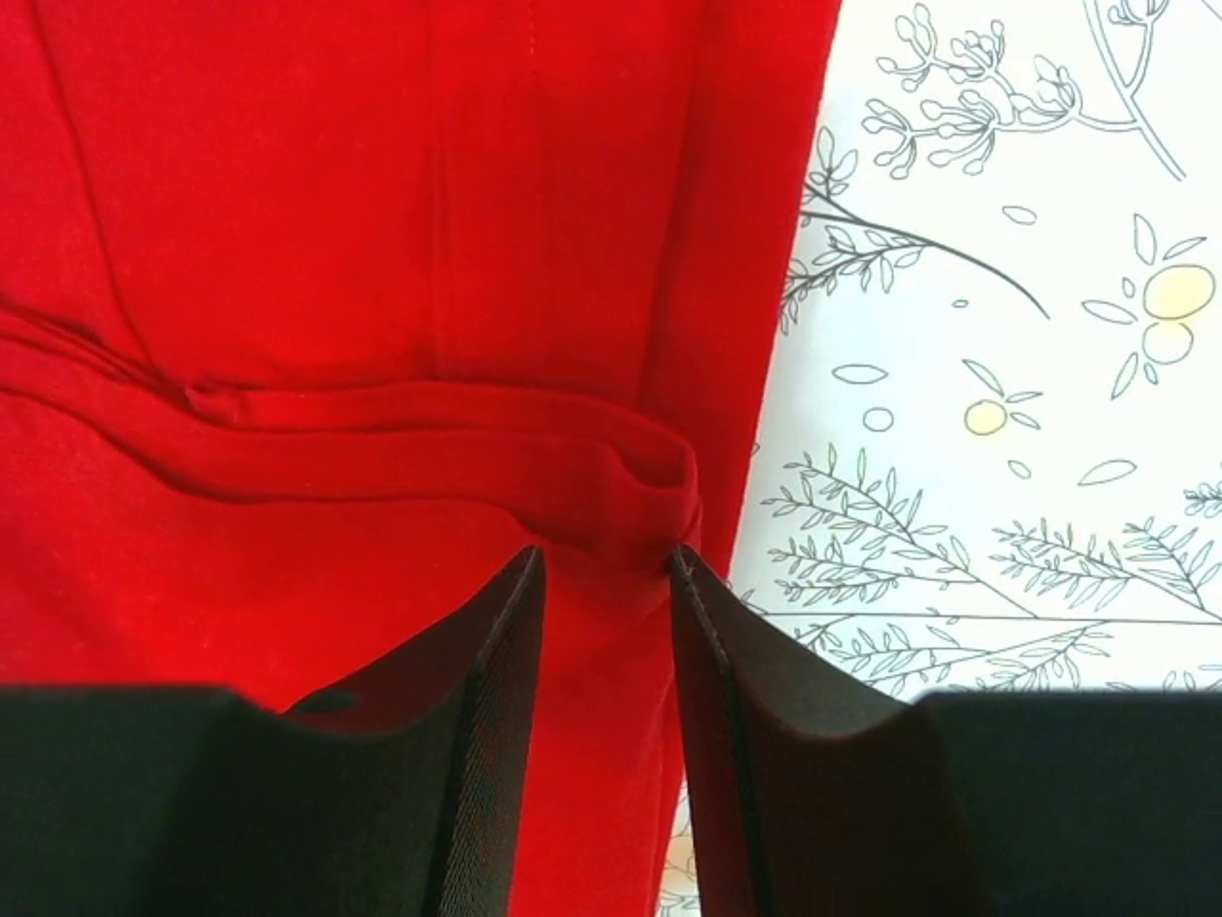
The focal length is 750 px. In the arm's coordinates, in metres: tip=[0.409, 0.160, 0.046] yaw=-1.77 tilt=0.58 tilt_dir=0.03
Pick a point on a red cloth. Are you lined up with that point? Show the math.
Red cloth: pixel (388, 291)
Where the gripper would land: (616, 531)
Offset right in the image ≈ -0.050 m
Offset up in the image ≈ 0.051 m
Image right, in the arm's axes = (cos(yaw), sin(yaw)) = (cos(-1.77), sin(-1.77)) = (-0.198, -0.980)
Image up, in the arm's axes = (-sin(yaw), cos(yaw)) = (0.980, -0.198)
Move = offset right * image right + offset up * image up = -0.050 * (-0.198, -0.980) + 0.051 * (0.980, -0.198) = (0.060, 0.039) m
New position = tip + move = (0.409, 0.160) + (0.060, 0.039) = (0.469, 0.199) m
Length of the move = sqrt(0.060^2 + 0.039^2) = 0.072 m
Lined up (within 0.02 m)? 0.072 >= 0.02, so no
